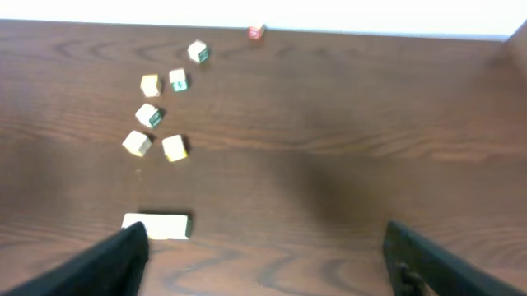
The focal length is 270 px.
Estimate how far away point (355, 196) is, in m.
0.449
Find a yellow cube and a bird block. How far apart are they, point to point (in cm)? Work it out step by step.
Yellow cube: pixel (173, 143), depth ~ 46.4 cm
Bird block: pixel (137, 143), depth ~ 46.5 cm
Gap across the image ~ 6.2 cm
Depth gap = 46.5 - 46.4 = 0.1 cm
Straight-line distance = sqrt(gap across the image**2 + depth gap**2) = sqrt(6.2**2 + 0.1**2) = 6.2 cm
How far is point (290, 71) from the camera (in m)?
0.589
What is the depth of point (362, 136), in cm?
50.7
